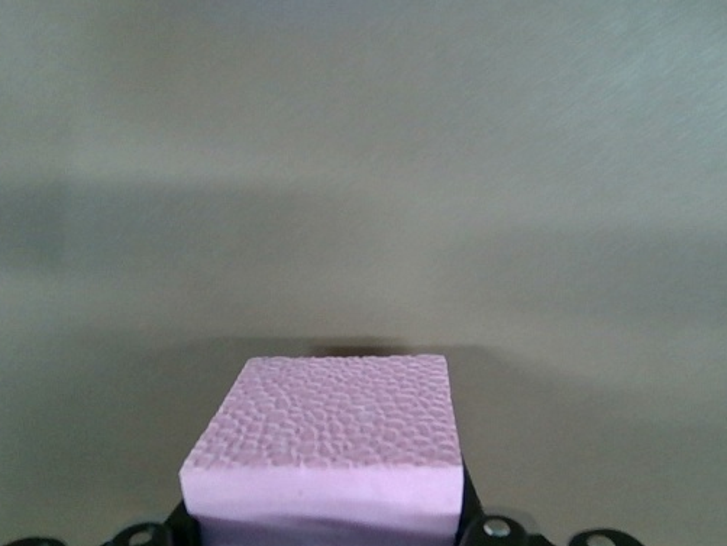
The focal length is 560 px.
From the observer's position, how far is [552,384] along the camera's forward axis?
0.198 metres

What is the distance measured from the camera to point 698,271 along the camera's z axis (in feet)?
0.606

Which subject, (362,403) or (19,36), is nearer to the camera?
(362,403)

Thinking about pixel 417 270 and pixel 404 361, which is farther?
pixel 417 270

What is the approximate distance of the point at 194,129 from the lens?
0.191 meters

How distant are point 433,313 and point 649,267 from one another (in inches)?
2.93

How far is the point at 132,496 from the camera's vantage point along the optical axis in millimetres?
225

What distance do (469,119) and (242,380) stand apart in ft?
0.355

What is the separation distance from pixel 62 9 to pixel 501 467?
221 millimetres

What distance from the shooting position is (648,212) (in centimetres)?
18.2

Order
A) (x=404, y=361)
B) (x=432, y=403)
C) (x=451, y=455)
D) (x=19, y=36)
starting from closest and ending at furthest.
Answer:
(x=451, y=455), (x=432, y=403), (x=404, y=361), (x=19, y=36)

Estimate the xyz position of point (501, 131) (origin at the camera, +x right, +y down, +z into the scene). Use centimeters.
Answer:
(4.5, -4.6, 18.1)

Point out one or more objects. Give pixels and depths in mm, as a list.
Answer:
- small matte pink foam cube [328, 439]: 129 mm

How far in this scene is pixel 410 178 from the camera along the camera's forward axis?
0.615 ft

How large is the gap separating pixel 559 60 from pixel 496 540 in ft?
0.464

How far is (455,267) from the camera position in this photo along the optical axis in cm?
19.3

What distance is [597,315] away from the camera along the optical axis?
0.191m

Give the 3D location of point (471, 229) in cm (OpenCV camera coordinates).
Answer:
(3.7, -1.5, 18.9)
